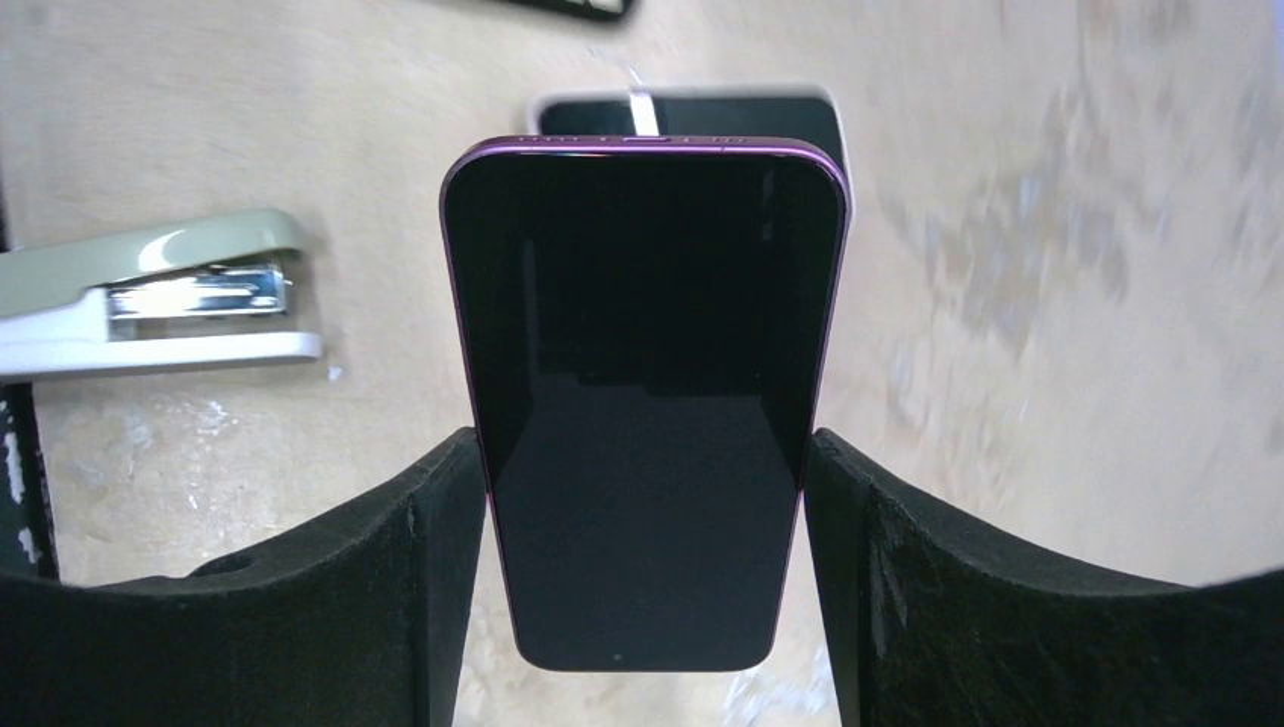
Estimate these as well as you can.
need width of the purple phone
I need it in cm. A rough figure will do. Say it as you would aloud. Seven centimetres.
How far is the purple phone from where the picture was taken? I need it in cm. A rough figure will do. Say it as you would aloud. Thirteen centimetres.
